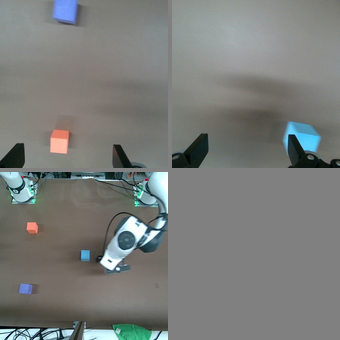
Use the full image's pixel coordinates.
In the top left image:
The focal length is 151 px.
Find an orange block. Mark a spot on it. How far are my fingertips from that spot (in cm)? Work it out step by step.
Where the fingertips would meet: pixel (70, 147), depth ≈ 16.4 cm
Orange block: pixel (60, 141), depth ≈ 54.1 cm
Forward = object depth − fingertip depth = 54.1 − 16.4 = 37.7 cm
Right of the fingertips ≈ -6.1 cm
Down from the fingertips ≈ 11.7 cm
Distance = √(forward² + right² + down²) = √(37.7² + (-6.1)² + 11.7²) = 39.9 cm
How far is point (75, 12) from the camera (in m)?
0.431
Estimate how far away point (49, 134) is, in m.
0.602
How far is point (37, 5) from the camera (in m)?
0.466
